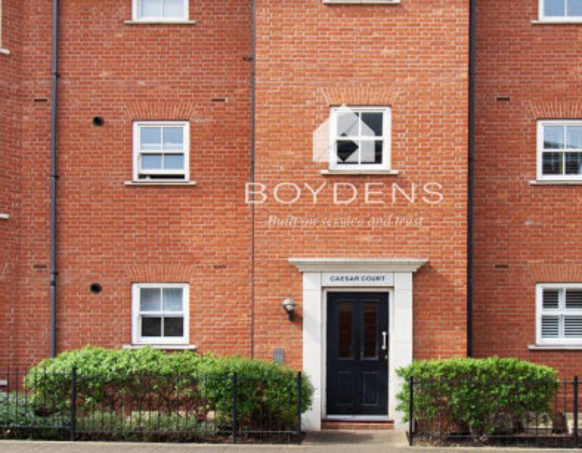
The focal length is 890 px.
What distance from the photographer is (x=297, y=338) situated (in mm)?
14563

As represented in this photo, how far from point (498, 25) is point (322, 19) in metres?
3.18

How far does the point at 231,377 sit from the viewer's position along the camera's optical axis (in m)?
12.5

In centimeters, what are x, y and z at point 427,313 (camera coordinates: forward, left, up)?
(1435, -220, -139)

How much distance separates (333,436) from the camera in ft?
45.1

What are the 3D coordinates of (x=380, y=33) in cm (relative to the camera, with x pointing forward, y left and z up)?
(1454, -148, 320)

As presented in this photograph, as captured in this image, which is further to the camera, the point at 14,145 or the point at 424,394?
the point at 14,145

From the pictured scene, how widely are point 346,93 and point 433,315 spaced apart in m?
3.88

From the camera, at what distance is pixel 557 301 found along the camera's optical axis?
15.2 m

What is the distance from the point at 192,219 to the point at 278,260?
196 cm

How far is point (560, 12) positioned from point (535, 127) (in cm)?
214

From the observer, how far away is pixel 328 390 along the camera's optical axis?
14.7m

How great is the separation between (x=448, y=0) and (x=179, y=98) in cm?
495

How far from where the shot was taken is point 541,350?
15011 mm

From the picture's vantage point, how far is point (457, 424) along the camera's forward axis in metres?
12.7

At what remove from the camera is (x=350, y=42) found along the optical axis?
14578 mm

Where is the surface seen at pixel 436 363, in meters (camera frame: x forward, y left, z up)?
(12.86, -2.09, -1.96)

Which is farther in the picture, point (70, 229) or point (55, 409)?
point (70, 229)

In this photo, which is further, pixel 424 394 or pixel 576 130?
pixel 576 130

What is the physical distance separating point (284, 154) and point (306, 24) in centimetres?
220

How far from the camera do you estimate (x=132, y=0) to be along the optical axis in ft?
51.8
